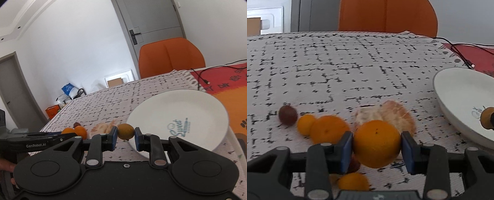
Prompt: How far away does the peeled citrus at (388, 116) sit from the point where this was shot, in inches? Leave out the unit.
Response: 10.3

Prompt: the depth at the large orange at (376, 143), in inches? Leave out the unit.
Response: 5.2

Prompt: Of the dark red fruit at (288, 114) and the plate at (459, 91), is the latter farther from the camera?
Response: yep

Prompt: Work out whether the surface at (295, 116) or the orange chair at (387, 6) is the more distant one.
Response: orange chair at (387, 6)

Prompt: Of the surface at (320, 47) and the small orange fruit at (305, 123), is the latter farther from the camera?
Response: nope

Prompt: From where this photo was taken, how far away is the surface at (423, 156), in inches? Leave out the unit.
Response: 4.0

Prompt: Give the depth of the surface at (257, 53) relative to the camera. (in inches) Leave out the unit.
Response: 14.0

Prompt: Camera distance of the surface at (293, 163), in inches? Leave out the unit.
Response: 3.6

